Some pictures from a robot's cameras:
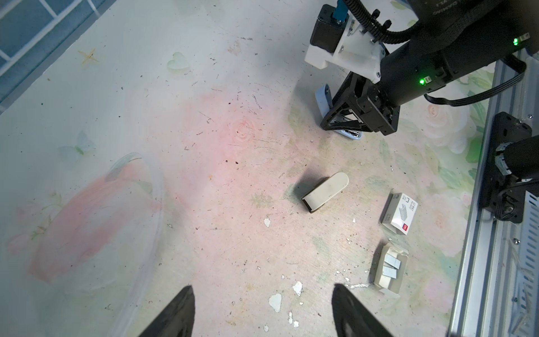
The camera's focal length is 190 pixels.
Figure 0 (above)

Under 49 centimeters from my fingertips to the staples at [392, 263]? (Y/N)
Y
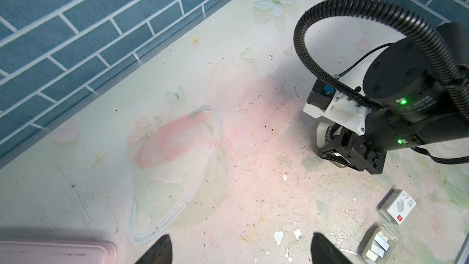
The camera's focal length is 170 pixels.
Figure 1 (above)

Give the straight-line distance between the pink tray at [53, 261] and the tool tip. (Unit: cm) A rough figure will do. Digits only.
36
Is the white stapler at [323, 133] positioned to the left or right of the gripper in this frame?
right
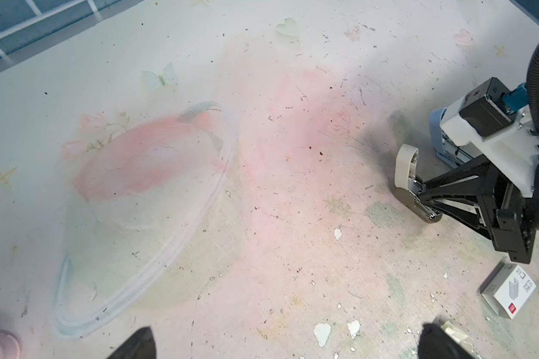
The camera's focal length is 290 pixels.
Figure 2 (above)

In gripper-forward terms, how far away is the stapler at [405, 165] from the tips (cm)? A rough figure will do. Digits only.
25
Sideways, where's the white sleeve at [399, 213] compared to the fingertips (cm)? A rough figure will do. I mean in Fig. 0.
right by 21
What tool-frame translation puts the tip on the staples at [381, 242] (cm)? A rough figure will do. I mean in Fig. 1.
right by 25 / down by 20 / forward by 13
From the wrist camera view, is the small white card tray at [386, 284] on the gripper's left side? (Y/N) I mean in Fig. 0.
N
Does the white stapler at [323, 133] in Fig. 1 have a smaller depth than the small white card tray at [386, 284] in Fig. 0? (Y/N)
N
